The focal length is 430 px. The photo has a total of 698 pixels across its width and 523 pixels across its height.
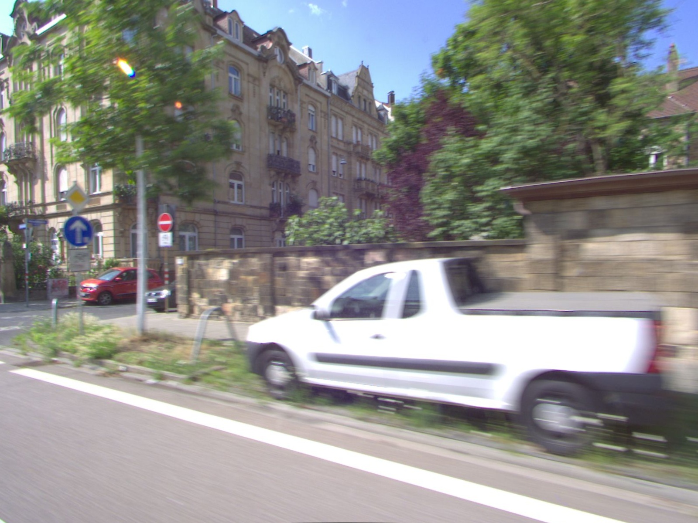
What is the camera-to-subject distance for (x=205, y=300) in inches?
456

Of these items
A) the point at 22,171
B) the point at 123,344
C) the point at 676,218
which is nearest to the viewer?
the point at 676,218

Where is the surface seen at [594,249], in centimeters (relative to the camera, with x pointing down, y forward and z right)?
(-17, 681, 387)

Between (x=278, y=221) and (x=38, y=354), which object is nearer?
(x=38, y=354)

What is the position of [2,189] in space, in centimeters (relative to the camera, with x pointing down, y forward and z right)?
(-529, 3262, -2662)

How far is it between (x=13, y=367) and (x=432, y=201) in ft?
28.8

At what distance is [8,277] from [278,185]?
19.0m

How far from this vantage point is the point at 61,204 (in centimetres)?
2775

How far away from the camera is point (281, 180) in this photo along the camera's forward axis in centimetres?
3374

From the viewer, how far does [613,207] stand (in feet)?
22.0

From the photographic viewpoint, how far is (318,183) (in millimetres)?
38353

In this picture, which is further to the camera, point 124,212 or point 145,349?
point 124,212

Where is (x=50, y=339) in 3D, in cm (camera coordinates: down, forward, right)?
(138, 776, -547)

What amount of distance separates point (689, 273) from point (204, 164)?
7710mm

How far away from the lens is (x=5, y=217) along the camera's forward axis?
1157 inches

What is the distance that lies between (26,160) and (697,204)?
35.9m

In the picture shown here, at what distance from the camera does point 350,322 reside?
4.40 metres

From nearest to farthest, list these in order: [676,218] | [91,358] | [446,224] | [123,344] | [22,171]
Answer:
[676,218], [91,358], [123,344], [446,224], [22,171]

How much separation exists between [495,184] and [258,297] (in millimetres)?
6013

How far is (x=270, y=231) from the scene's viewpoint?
32.6 metres

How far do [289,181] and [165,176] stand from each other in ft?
92.2

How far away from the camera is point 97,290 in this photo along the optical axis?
18.2m

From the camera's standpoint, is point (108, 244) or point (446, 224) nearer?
point (446, 224)
